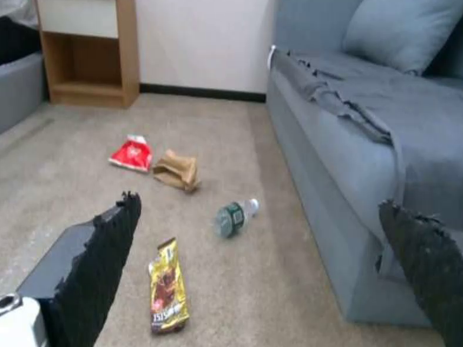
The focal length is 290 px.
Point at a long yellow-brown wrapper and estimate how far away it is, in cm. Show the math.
Position in the image: (167, 287)
Opposite edges: (159, 246), (171, 331)
Span in pixels = √((171 - 159)² + (331 - 246)²) = 86 px
Real span ≈ 19.9 cm
Depth = focal length · real span / span in pixels = 290 · 19.9 / 86 = 67.1 cm
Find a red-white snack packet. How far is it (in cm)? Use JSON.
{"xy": [132, 154], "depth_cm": 105.3}
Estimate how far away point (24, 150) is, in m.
1.082
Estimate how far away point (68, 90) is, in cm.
151.1
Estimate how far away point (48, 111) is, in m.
1.432
